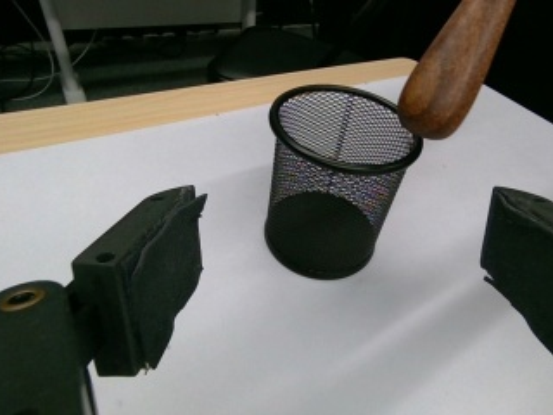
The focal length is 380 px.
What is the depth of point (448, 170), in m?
0.38
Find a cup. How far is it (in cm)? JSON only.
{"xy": [346, 151], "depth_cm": 27.6}
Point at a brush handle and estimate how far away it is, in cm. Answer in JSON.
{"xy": [446, 78], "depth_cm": 15.6}
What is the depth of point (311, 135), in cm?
26.0
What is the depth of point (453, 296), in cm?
26.3
